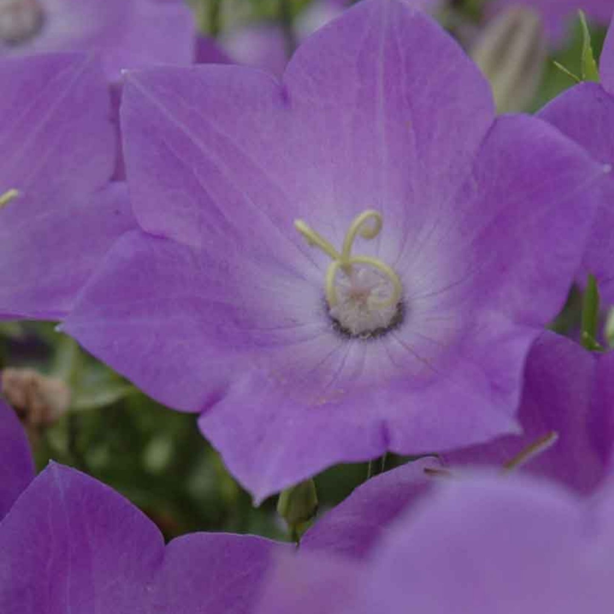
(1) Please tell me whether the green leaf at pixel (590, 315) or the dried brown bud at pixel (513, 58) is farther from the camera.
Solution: The dried brown bud.
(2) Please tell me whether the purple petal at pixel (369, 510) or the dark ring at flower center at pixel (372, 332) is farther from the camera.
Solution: The dark ring at flower center.
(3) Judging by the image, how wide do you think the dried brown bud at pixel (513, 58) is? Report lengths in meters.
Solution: 0.008 metres.
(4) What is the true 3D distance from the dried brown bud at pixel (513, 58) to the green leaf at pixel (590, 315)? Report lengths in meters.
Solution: 0.055 metres.
